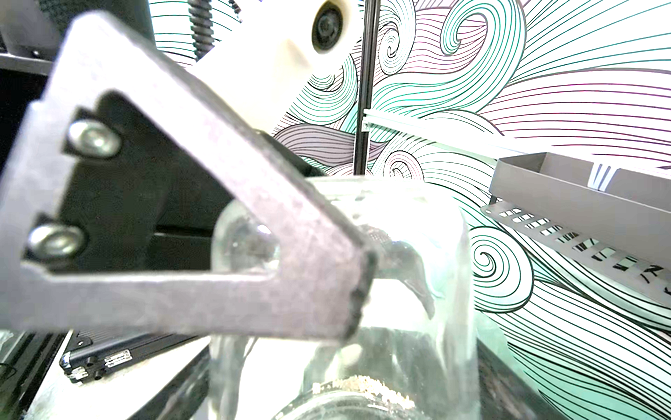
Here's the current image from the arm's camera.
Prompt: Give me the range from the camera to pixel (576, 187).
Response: 0.203 m.

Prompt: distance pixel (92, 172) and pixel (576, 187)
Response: 0.298 m.

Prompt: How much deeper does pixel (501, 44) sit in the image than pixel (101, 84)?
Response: 0.324 m.

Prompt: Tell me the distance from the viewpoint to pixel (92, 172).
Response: 0.053 m.

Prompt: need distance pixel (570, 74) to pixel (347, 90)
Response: 0.473 m.

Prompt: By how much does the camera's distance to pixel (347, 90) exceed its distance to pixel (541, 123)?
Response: 0.314 m.

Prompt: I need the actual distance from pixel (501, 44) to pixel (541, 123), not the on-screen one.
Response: 0.136 m.

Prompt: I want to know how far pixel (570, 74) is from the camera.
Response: 0.310 m.

